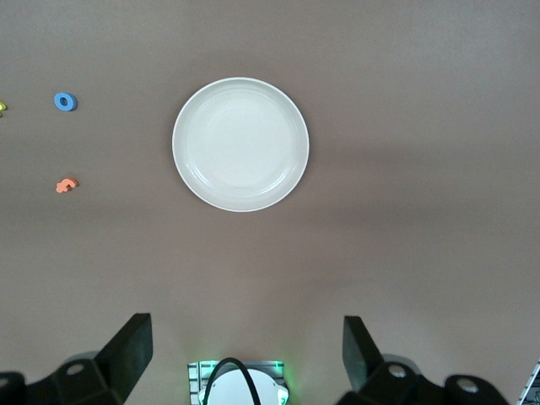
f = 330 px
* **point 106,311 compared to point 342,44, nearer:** point 342,44
